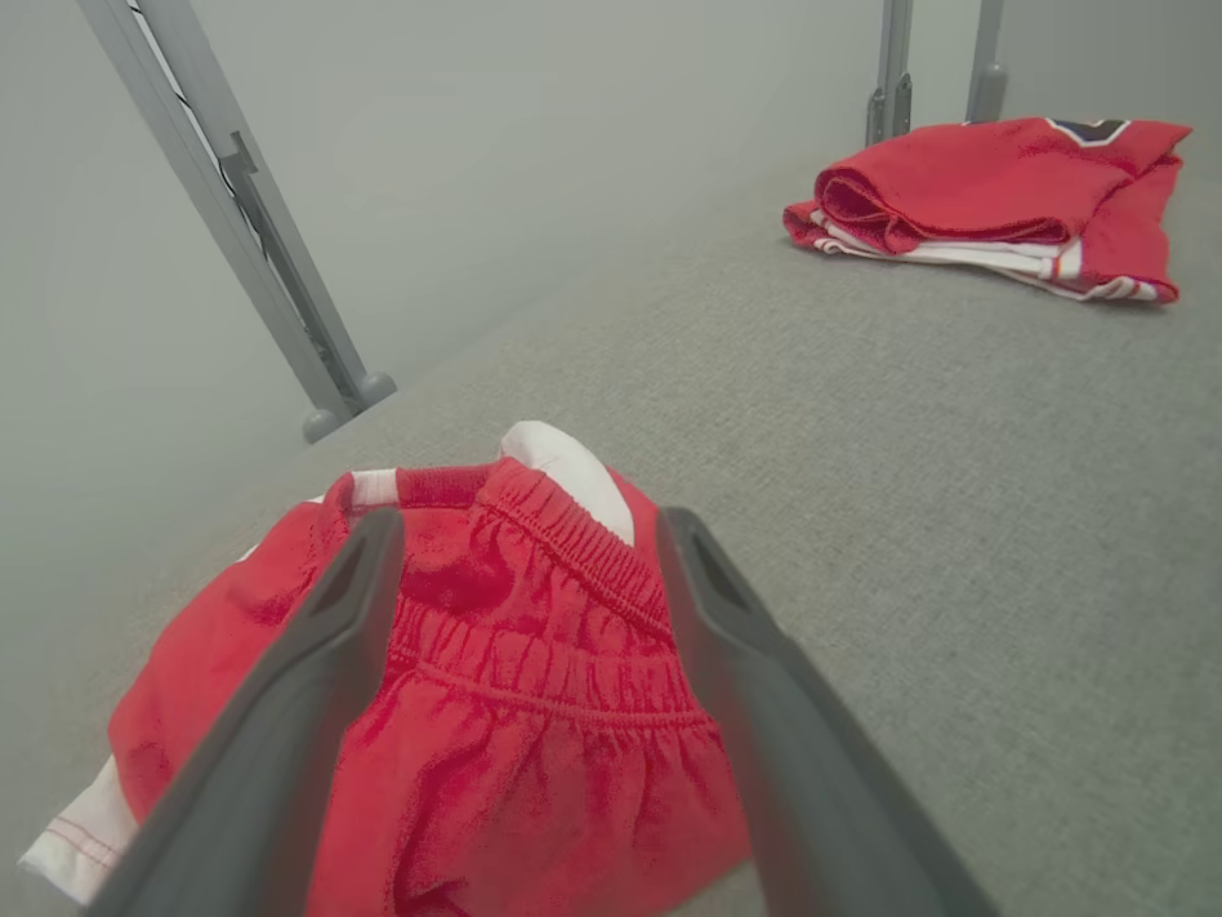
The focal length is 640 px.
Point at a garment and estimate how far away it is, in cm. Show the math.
Location: (1030, 196)
Opposite edges: (814, 195), (1163, 212)
Apparent size = √((1163 - 814)² + (212 - 195)²) = 349 px
Real size ≈ 18.3 cm
Depth = focal length × real size / apparent size = 640 × 18.3 / 349 = 33.6 cm
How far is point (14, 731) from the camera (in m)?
0.270
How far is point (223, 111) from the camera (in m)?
0.512
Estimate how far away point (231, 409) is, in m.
0.610
